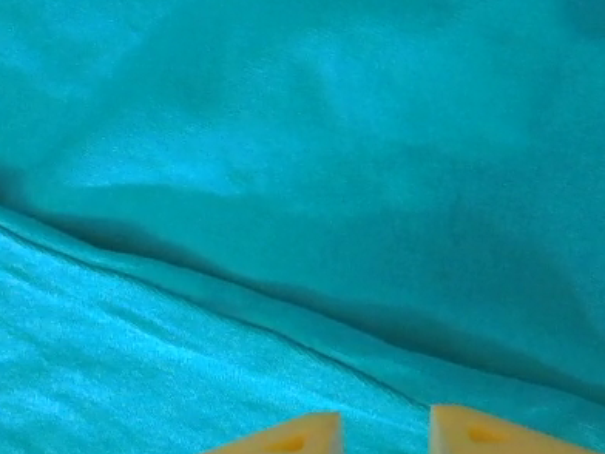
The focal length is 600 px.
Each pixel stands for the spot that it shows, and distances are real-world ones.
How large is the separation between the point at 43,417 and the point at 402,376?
0.100m

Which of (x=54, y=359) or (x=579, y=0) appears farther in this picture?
(x=54, y=359)

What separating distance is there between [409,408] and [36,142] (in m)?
0.105

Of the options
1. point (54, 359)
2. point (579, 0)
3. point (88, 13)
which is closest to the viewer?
point (579, 0)

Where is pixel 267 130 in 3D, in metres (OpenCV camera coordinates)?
(-0.007, -0.019, 0.122)

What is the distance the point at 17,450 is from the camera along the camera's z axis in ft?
0.563

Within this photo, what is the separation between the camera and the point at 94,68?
0.138 m

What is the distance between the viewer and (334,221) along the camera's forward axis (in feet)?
0.394

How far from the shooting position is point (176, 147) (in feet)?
0.434

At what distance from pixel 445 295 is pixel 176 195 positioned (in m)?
0.062

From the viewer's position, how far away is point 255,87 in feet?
0.399

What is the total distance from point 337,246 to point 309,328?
0.72 inches

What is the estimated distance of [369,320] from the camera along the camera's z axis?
0.122 metres

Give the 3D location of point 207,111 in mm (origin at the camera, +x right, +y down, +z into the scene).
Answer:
(-19, -24, 127)

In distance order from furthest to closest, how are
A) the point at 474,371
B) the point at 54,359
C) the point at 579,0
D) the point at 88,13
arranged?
the point at 54,359
the point at 88,13
the point at 474,371
the point at 579,0

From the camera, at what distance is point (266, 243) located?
0.128 m

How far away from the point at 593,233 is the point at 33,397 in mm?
143

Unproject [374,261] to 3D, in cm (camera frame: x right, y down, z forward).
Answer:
(1.4, 0.7, 11.8)

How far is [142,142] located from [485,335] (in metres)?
0.083

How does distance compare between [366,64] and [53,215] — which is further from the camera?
[53,215]

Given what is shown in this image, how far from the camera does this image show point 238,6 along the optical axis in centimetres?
12.0

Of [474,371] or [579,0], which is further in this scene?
[474,371]

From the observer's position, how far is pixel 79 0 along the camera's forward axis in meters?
0.136
